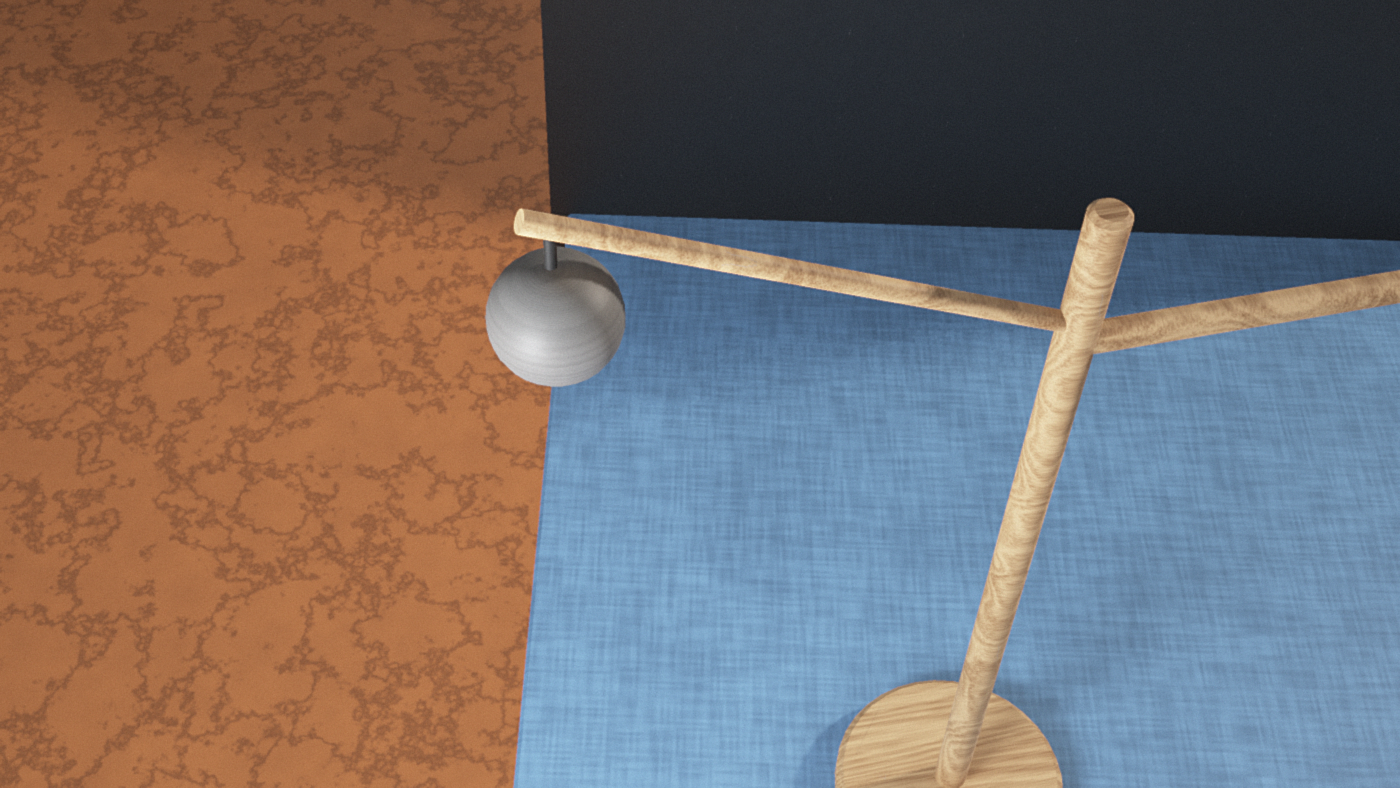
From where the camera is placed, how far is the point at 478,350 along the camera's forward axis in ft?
6.907

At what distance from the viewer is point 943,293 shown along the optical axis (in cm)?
52.6

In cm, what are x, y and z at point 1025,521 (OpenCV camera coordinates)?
(11.6, 4.6, 62.2)

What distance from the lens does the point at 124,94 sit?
2393 mm

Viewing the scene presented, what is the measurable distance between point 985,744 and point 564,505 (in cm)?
24.4

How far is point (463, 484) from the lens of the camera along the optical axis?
1972mm

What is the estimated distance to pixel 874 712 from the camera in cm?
79.7

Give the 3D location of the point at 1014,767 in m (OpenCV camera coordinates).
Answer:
(0.141, 0.168, 0.781)

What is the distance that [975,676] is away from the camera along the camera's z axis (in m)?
0.703

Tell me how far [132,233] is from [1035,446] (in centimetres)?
184.2

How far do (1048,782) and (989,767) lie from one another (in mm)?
27

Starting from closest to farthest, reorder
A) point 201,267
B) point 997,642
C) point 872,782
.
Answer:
point 997,642
point 872,782
point 201,267

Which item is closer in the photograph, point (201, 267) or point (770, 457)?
point (770, 457)

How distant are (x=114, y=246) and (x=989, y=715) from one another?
1.686 meters

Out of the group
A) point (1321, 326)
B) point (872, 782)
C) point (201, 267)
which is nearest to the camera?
point (872, 782)

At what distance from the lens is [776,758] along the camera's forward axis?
796 millimetres

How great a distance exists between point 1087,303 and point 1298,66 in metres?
0.471

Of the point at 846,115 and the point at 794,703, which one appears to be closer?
the point at 794,703

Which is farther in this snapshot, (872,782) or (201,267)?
(201,267)

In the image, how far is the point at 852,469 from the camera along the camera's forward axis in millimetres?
908

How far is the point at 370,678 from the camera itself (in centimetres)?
180.4

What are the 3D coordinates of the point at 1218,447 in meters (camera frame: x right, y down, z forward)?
(0.275, 0.028, 0.925)

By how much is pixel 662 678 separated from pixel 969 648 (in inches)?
7.08
